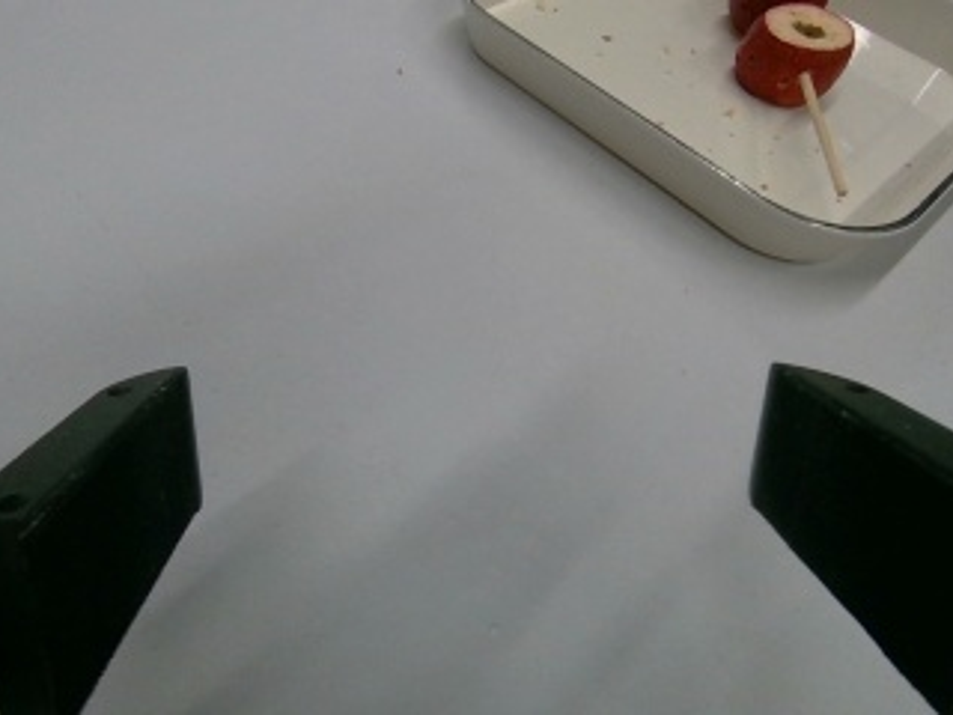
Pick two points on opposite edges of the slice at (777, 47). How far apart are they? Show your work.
Real size ≈ 3.0 cm
Endpoints: (744, 33), (837, 74)
Size in the image = √((837 - 744)² + (74 - 33)²) = 102 px
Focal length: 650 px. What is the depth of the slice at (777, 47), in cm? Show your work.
Depth = focal length × real size / size in the image = 650 × 3.0 / 102 = 19.1 cm
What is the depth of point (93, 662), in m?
0.068
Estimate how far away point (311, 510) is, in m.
0.121
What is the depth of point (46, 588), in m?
0.060
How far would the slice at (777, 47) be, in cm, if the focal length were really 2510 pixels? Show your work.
Depth = focal length × real size / size in the image = 2510 × 3.0 / 102 = 73.8 cm
